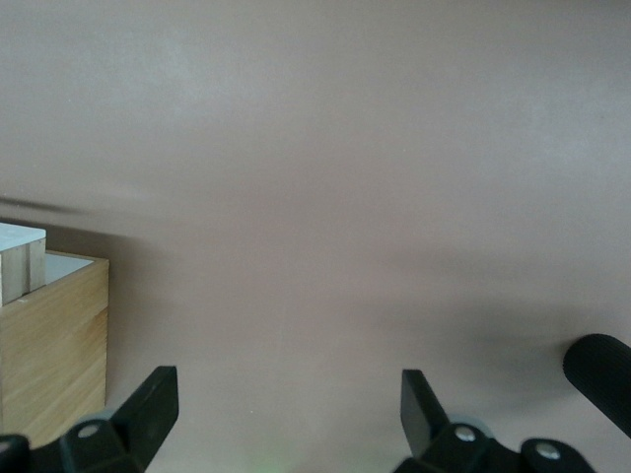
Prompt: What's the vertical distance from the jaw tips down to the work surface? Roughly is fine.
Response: I'd estimate 39 centimeters.

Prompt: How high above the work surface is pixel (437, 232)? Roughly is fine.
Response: Its height is 0 centimeters.

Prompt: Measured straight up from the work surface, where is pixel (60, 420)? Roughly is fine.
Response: It's 11 centimeters up.

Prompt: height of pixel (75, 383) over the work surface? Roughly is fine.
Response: It's 8 centimeters up.

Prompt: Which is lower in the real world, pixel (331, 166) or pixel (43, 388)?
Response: It's pixel (331, 166).

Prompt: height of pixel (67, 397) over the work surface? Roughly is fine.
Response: Its height is 9 centimeters.

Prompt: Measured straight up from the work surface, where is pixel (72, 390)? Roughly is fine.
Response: It's 8 centimeters up.

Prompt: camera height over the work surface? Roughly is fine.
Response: It's 53 centimeters up.

